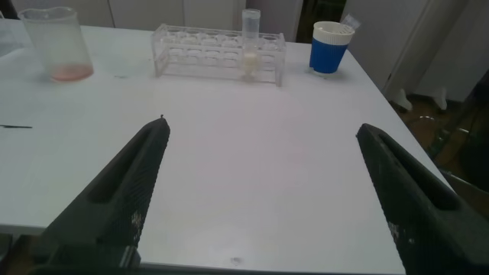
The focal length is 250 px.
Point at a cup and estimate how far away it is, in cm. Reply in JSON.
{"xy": [333, 33], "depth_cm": 44.9}
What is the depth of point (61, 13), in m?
0.412
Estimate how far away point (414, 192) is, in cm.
7.5
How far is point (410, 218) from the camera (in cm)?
7.5
